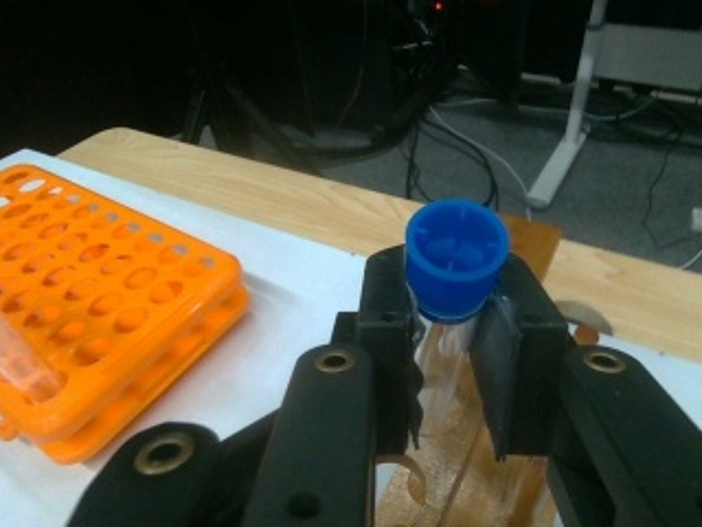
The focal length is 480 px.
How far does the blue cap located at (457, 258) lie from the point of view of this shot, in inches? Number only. 3.1
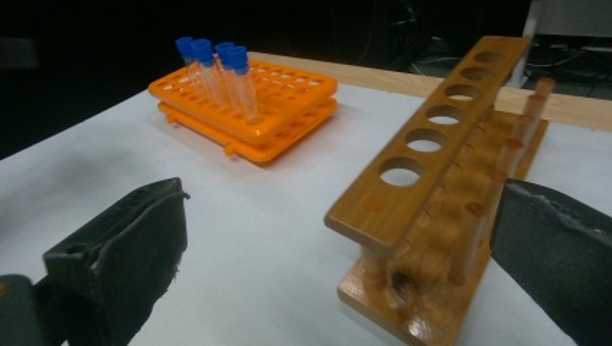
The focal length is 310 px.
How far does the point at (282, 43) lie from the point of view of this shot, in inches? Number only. 64.0
